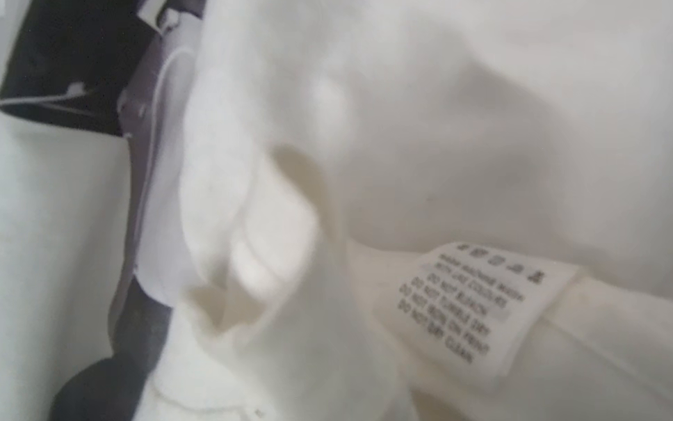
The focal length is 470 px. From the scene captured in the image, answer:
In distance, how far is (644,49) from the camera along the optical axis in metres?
0.08

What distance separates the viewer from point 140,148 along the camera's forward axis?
13.7 centimetres

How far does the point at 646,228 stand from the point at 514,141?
0.100ft

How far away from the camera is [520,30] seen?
90 mm

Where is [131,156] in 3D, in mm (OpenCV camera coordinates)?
(-53, -14, 137)

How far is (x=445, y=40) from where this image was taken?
0.10 meters

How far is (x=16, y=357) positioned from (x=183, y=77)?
0.07 m

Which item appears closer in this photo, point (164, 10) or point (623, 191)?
point (623, 191)

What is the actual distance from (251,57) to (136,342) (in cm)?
8.3

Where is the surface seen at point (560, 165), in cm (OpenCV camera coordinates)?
(4.6, -0.9, 8.9)

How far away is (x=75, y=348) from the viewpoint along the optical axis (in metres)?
0.14

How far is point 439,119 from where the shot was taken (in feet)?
0.32

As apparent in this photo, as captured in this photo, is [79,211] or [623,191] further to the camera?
[79,211]

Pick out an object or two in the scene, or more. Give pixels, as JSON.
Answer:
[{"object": "care label", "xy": [466, 303]}]

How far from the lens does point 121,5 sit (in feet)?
0.41

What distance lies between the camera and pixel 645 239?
83 millimetres

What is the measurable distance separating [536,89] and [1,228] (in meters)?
0.12
